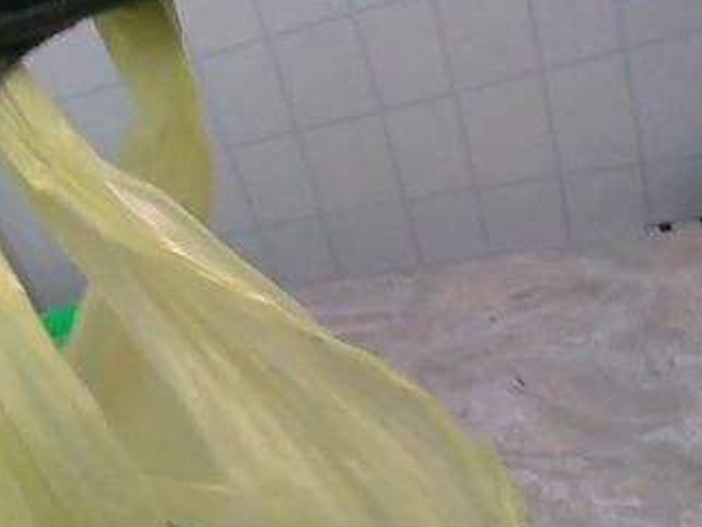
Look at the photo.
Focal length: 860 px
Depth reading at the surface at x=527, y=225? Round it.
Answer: 78 cm or so.
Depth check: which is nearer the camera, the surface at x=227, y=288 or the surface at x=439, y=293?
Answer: It's the surface at x=227, y=288.
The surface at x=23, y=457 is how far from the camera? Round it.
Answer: The depth is 8 cm.
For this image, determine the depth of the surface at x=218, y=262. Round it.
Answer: I'd estimate 12 cm.
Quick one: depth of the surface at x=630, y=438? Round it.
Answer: 50 cm from the camera.
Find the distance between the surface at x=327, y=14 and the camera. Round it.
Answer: Its depth is about 72 cm.
